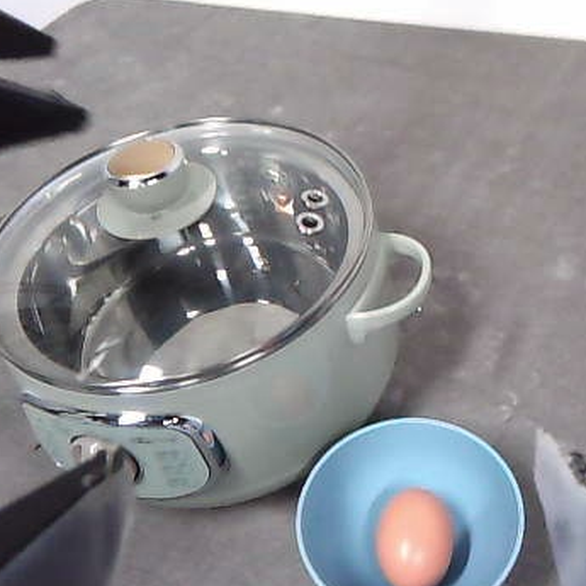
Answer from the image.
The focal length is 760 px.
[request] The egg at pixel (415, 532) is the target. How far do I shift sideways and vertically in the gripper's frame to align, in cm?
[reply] right 4.1, down 18.5
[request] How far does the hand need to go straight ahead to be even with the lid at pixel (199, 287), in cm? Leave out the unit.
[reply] 40.8
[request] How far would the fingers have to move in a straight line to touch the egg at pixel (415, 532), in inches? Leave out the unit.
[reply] 11.7
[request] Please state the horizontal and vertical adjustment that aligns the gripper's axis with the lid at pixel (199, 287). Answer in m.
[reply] left 0.100, down 0.107
